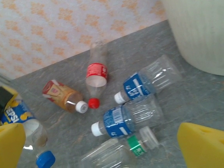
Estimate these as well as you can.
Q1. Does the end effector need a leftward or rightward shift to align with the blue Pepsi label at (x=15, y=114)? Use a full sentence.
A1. From the hand's current position, the blue Pepsi label at (x=15, y=114) is to the left.

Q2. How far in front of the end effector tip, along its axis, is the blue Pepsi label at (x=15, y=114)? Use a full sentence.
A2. To be level with the blue Pepsi label at (x=15, y=114), the gripper must still advance 0.177 meters.

